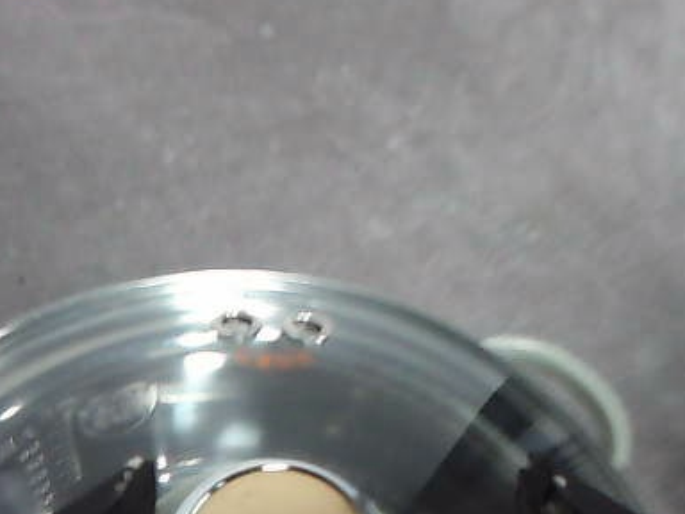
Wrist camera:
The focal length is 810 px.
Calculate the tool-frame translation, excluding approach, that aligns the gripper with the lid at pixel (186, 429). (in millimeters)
Go 53 millimeters to the left and 62 millimeters down.
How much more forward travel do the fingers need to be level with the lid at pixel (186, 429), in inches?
I'd say 5.3 inches.
